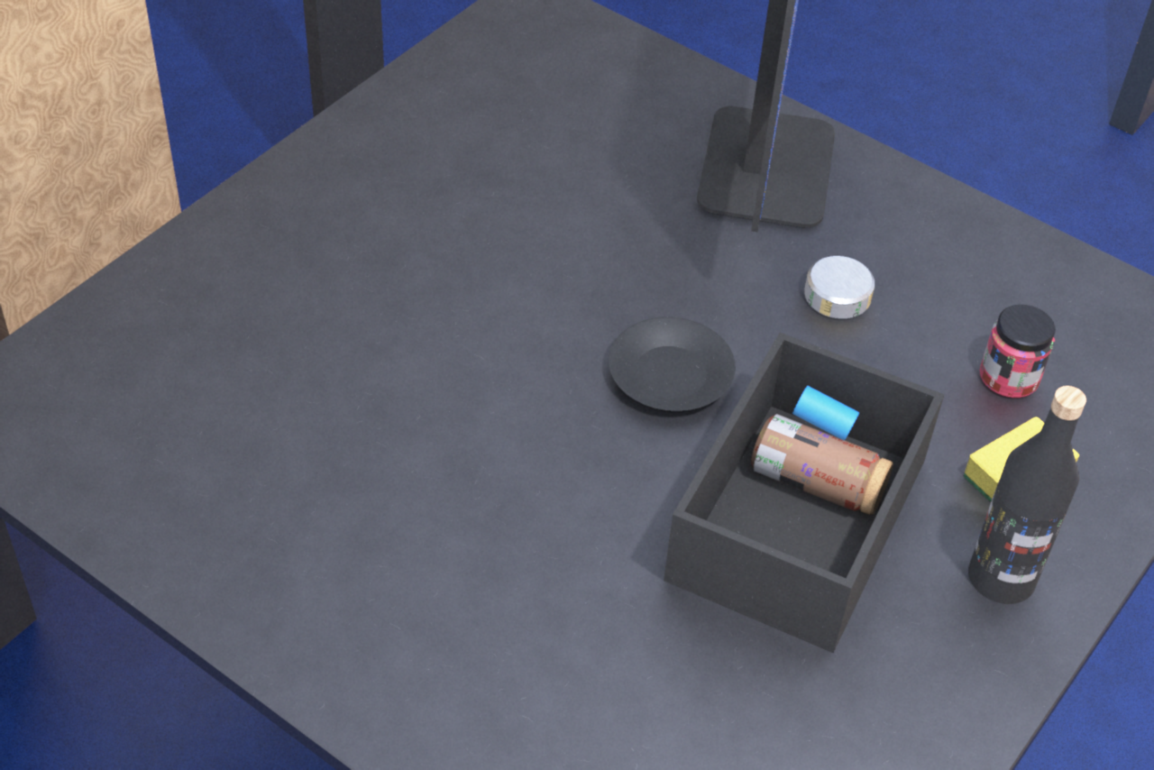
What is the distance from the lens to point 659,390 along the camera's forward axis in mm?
2103

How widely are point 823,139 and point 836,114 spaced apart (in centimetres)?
122.1

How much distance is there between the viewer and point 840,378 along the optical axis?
2008 mm

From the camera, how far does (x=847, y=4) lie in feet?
12.668

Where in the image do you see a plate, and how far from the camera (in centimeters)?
(672, 363), 213.4 centimeters

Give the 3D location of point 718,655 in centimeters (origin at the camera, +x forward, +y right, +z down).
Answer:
(186.1, 15.0, 28.8)

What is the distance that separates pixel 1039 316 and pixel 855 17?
1.891 meters

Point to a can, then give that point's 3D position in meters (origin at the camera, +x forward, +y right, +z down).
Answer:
[839,287], at (2.191, 0.329, -0.123)

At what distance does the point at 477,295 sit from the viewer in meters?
2.203

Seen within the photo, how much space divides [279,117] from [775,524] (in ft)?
6.188

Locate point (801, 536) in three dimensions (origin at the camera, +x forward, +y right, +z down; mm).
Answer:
(1968, 253, 170)

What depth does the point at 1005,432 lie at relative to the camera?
2088mm

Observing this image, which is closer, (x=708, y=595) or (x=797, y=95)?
(x=708, y=595)

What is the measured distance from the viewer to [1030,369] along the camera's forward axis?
6.831ft

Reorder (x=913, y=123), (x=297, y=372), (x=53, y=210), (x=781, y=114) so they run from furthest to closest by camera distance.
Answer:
(x=913, y=123) → (x=53, y=210) → (x=781, y=114) → (x=297, y=372)

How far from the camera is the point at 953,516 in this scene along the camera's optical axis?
6.562ft

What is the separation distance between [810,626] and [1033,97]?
2.131 m

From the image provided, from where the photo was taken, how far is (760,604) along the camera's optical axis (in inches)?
73.62

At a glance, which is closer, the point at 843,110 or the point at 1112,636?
the point at 1112,636
